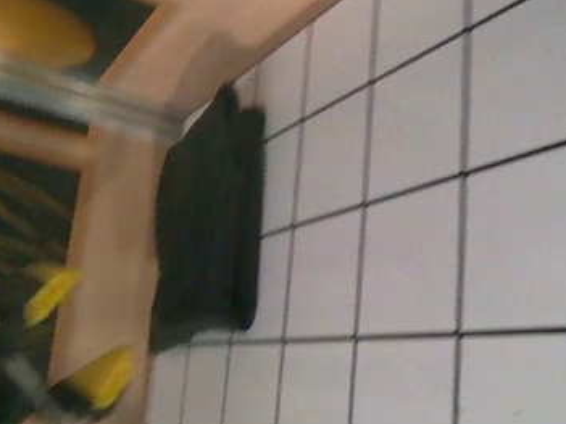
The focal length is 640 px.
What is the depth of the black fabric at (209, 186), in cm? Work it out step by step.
Real size ≈ 24.3 cm
Edges: (202, 330), (214, 98)
Size in pixels = √((214 - 202)² + (330 - 98)²) = 232 px
Distance = focal length × real size / size in pixels = 640 × 24.3 / 232 = 67.0 cm
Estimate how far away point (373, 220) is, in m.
0.467
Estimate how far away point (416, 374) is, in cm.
40.2
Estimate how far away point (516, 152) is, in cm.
36.6
